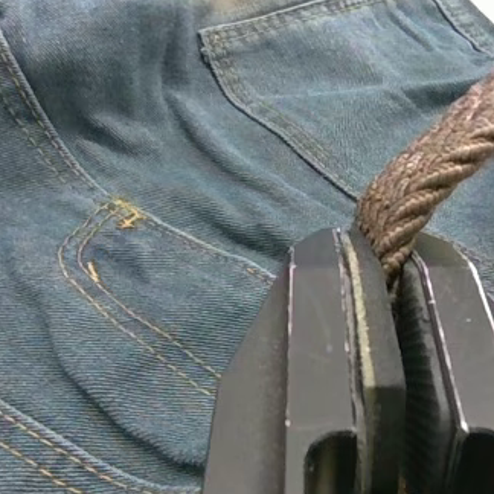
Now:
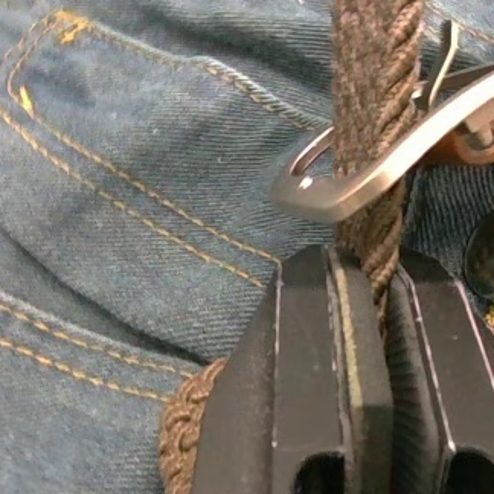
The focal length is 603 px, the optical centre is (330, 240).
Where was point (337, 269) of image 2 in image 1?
on the gripper
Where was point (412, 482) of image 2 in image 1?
on the gripper
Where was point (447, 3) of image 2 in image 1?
hidden
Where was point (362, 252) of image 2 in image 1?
on the gripper
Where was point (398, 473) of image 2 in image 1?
on the gripper
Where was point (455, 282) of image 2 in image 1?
on the gripper
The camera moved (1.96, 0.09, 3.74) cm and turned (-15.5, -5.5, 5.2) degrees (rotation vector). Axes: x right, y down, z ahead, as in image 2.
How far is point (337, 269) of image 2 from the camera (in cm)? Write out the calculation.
In image 1: it moves with the camera, so can't triangulate
Depth ≈ 7.7 cm
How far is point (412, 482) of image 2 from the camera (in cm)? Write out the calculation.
In image 1: it moves with the camera, so can't triangulate
Depth ≈ 6.4 cm
